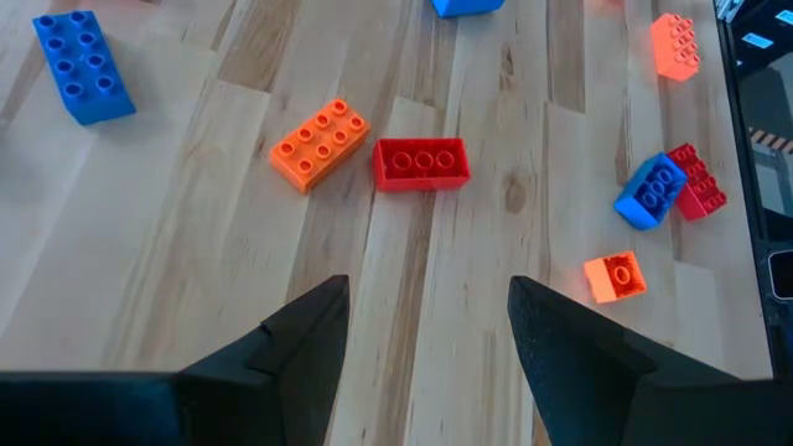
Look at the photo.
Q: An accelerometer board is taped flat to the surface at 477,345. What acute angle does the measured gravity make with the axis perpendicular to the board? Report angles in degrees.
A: 0
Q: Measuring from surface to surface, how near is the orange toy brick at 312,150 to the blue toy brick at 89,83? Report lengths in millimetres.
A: 86
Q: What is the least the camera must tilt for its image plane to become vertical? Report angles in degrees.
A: 68
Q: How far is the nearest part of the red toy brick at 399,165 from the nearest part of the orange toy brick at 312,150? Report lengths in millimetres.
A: 9
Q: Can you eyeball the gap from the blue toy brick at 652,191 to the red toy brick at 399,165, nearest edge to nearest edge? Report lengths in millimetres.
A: 136
